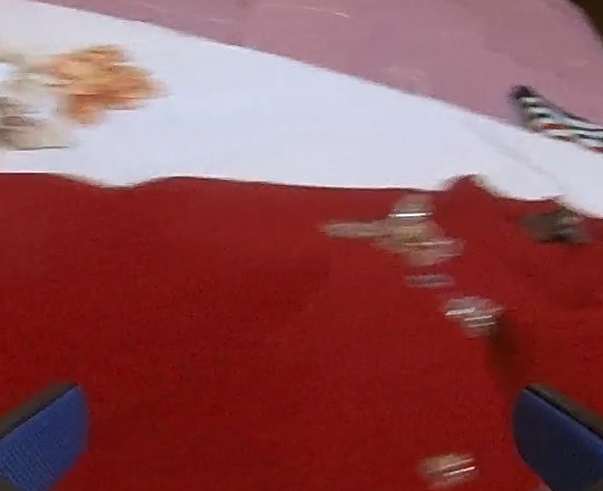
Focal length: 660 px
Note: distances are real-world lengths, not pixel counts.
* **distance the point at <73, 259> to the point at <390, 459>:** 0.14 m
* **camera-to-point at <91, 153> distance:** 0.31 m
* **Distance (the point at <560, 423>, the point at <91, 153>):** 0.25 m
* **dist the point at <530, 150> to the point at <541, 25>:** 1.29 m
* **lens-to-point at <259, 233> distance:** 0.29 m
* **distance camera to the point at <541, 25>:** 1.53 m
